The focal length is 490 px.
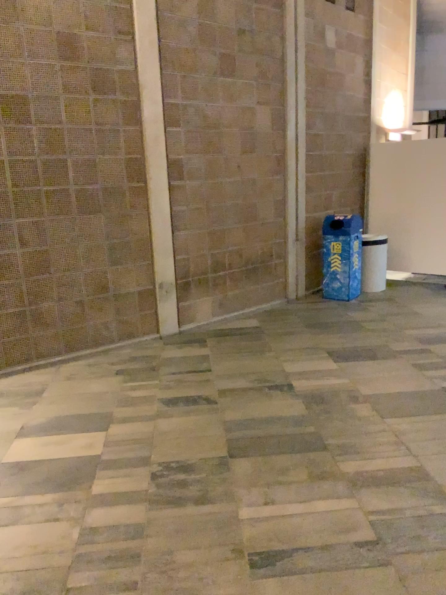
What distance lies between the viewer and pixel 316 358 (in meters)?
4.33

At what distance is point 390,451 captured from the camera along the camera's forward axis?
286 centimetres

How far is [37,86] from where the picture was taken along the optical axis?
13.3 ft

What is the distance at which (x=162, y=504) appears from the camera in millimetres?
2500

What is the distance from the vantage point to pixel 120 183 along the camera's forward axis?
461 cm

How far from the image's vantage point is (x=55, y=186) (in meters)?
4.27

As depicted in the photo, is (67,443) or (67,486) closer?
(67,486)

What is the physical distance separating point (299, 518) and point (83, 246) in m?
3.09

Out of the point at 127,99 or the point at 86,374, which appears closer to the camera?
the point at 86,374

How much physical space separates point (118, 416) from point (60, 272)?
160cm

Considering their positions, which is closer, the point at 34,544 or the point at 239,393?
the point at 34,544

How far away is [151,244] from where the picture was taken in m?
4.82

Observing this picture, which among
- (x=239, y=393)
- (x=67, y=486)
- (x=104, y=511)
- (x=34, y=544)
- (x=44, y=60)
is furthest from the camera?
(x=44, y=60)

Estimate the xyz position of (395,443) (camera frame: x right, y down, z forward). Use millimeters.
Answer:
(1025, 907, 2922)

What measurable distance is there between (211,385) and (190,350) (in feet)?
2.68

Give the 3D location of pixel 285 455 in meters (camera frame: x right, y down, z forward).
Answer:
(0.37, 0.96, 2.88)

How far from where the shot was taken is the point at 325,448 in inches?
115

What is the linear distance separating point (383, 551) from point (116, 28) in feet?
14.4

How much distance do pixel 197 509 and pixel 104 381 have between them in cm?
184

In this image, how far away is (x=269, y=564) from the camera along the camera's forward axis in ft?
6.83

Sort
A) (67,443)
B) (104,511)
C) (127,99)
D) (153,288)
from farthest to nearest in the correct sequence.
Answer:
(153,288) → (127,99) → (67,443) → (104,511)

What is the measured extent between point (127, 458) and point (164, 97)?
11.1 feet

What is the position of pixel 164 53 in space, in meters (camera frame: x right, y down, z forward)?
(-0.54, -2.25, 4.66)
